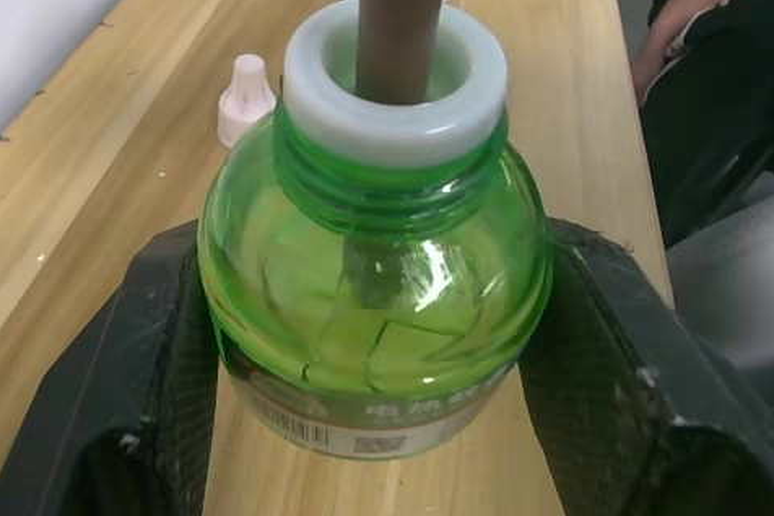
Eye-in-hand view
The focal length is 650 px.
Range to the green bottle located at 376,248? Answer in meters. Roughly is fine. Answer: Estimated at 0.07 meters.
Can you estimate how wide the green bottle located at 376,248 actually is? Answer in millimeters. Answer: Somewhere near 40 millimeters.
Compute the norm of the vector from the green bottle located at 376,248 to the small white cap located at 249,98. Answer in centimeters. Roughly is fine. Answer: Best guess: 22 centimeters.
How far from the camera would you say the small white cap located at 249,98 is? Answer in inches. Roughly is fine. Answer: The camera is 11 inches from the small white cap located at 249,98.
